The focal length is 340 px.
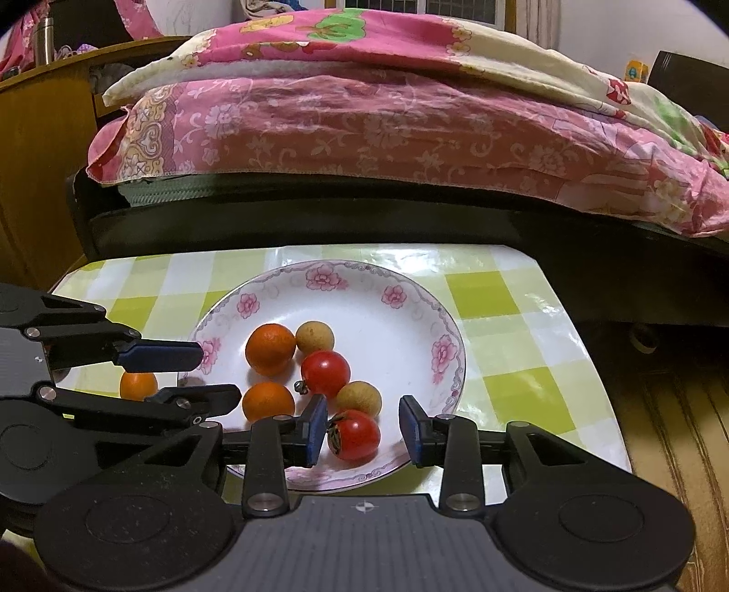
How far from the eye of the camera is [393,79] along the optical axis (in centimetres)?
26.7

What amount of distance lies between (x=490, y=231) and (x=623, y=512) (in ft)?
1.050

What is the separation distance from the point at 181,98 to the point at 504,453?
40.9cm

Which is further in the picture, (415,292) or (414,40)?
(414,40)

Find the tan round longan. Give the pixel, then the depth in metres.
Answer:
(359, 399), 0.186 metres

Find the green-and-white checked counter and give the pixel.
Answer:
[524, 319]

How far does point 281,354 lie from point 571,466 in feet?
0.582

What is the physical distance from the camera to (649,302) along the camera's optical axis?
36.8 centimetres

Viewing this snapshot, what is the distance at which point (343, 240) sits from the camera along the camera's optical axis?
337 mm

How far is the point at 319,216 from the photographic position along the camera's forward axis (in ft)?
1.056

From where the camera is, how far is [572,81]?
10.47 inches

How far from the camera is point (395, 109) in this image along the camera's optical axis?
10.46 inches

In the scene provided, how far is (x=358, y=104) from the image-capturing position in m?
0.267

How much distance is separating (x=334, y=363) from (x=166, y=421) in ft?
0.351

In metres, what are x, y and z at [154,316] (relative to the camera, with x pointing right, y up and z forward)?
(-0.195, 0.004, 0.268)

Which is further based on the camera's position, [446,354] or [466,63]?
[466,63]

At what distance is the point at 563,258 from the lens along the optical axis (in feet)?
1.103

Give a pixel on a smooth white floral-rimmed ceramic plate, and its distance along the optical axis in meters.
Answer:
(449, 360), 0.205 meters

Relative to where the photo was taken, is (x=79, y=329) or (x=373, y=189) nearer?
(x=79, y=329)

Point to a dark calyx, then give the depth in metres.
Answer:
[336,439], 0.156 metres

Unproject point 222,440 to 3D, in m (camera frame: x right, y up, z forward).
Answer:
(-0.040, -0.033, 0.084)
